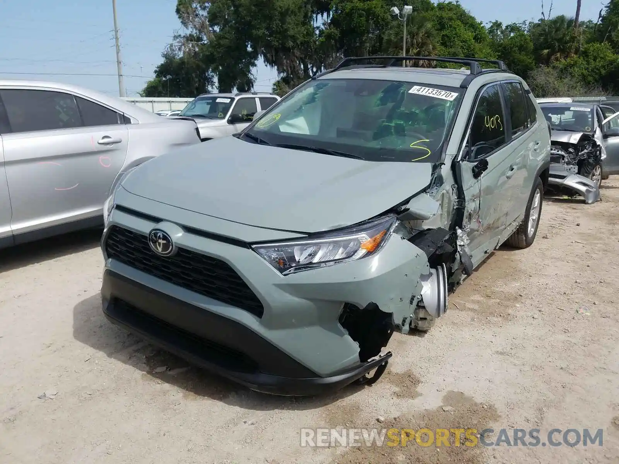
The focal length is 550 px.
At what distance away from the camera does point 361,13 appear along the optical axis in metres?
43.5

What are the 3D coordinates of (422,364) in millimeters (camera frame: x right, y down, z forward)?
(729, 854, 3559)

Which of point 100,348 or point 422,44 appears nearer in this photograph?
point 100,348

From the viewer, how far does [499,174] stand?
4.42 metres

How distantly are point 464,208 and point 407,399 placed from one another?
4.34 ft

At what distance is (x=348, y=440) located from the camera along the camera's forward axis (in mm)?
2803

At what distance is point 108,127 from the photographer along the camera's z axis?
5.38m

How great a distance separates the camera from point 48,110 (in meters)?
5.05

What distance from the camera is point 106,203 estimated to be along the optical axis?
3691mm

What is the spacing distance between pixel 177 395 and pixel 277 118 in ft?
7.39

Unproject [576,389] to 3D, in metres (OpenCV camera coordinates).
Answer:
(1.62, 0.96, 3.35)

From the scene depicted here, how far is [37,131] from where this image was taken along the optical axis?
16.0ft

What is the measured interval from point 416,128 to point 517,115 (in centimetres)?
190

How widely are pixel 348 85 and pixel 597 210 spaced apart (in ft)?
19.7

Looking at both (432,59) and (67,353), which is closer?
(67,353)

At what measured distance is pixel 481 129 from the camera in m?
4.14

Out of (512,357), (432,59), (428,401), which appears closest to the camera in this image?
(428,401)

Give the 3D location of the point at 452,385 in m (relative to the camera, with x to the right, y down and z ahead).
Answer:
(0.86, 0.93, 3.34)

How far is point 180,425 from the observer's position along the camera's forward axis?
284cm

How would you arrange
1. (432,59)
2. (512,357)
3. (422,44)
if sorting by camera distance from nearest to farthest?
(512,357) → (432,59) → (422,44)

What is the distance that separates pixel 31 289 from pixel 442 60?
12.5ft

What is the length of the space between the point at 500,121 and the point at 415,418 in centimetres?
275
